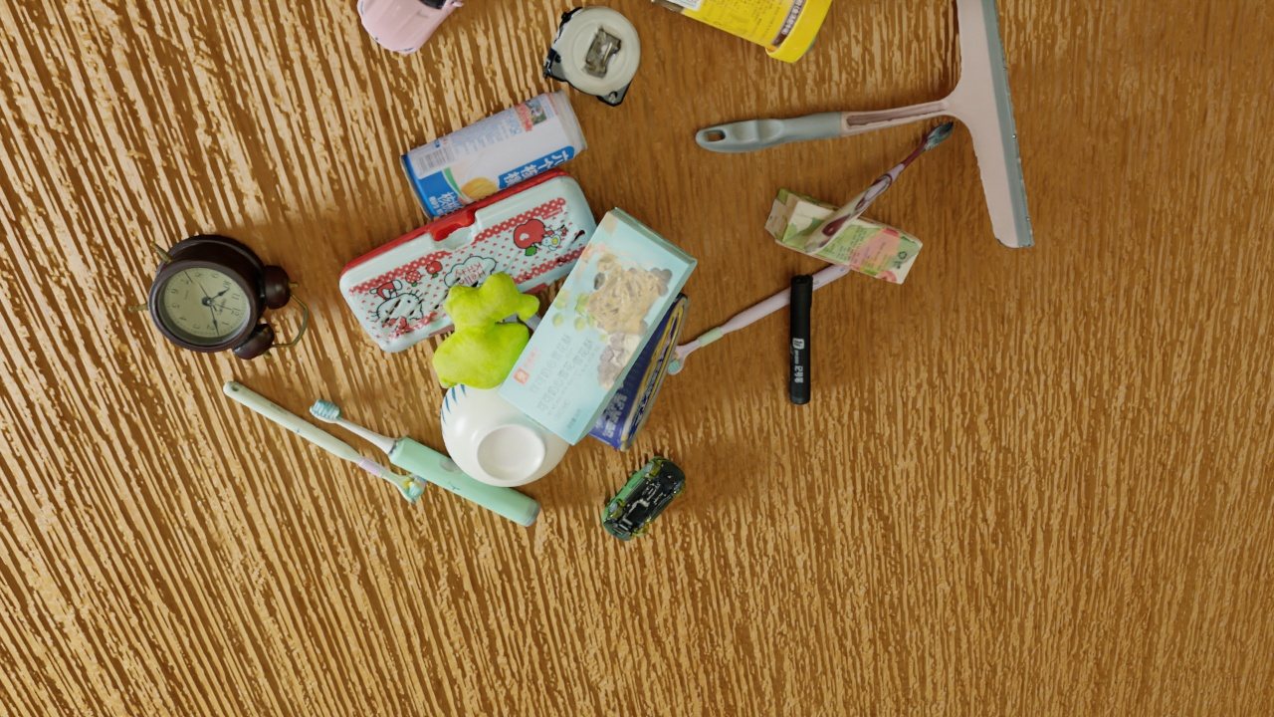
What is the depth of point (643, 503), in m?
0.842
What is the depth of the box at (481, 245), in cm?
71.8
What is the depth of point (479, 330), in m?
0.704
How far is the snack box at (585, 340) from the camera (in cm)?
70.9
